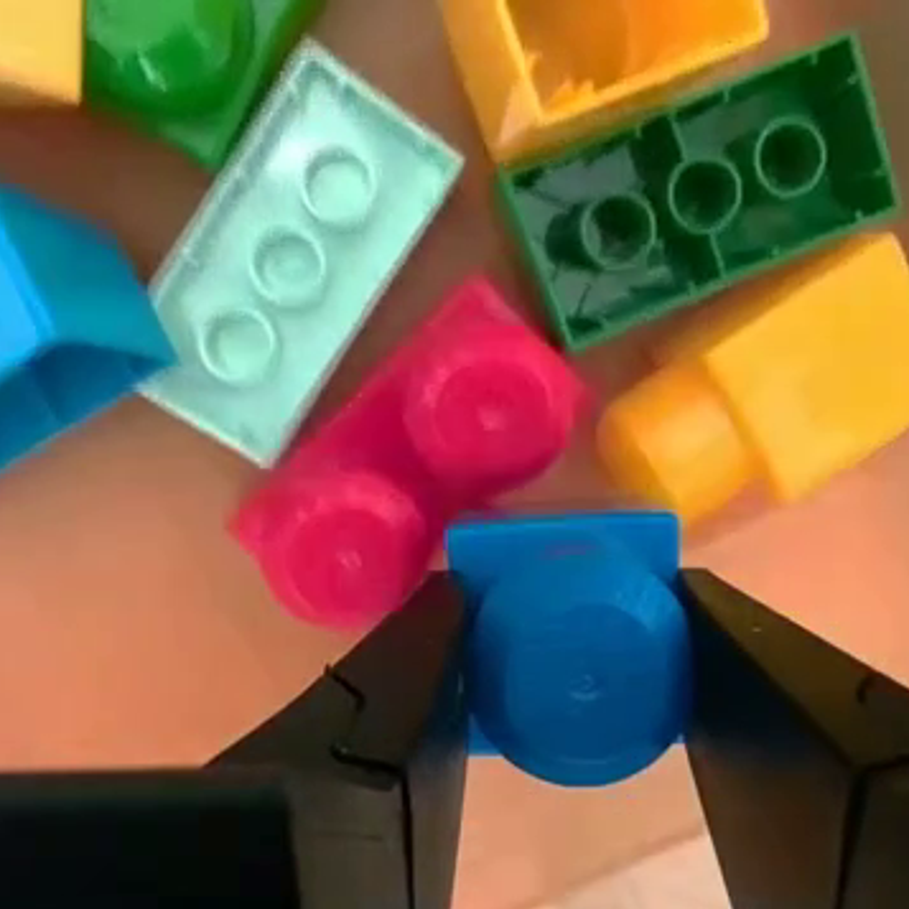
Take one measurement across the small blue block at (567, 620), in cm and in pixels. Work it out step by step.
Actual size: about 3.2 cm
Edge pixels: (562, 518), (577, 785)
Size in the image = sqrt((577 - 562)^2 + (785 - 518)^2) = 267 px
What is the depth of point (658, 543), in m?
0.104
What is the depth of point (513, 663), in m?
0.090
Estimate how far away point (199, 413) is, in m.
0.140
